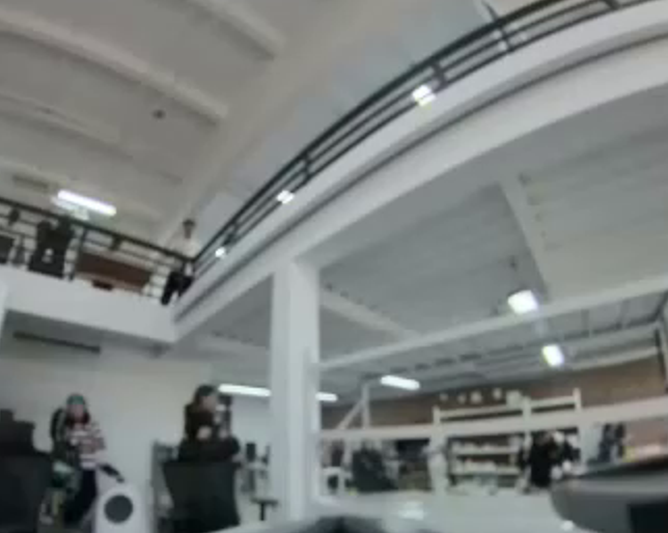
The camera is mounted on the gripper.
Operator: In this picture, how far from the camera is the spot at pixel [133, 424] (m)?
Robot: approx. 3.615 m
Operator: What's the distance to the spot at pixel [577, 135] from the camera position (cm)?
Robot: approx. 132.1 cm
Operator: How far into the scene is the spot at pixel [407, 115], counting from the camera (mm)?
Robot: approx. 1802 mm
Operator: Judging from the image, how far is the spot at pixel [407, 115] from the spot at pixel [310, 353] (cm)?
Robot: approx. 154.3 cm
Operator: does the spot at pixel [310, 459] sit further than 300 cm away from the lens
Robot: no
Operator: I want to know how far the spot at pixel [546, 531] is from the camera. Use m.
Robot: approx. 0.699 m
